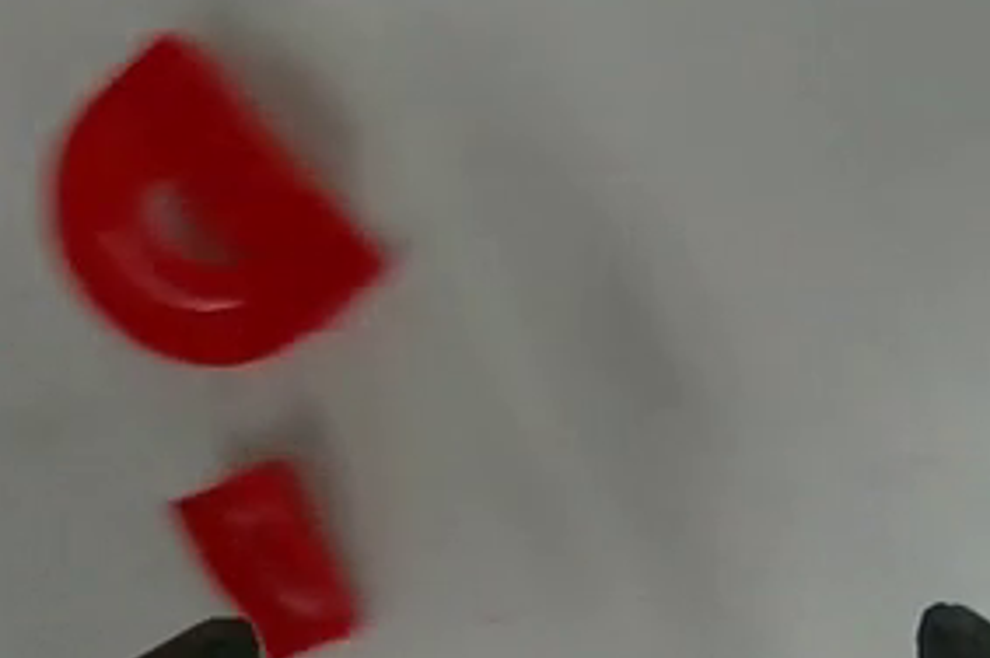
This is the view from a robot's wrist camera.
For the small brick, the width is 0.8 inches.
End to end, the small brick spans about 1.3 inches.
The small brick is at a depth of 8.8 inches.
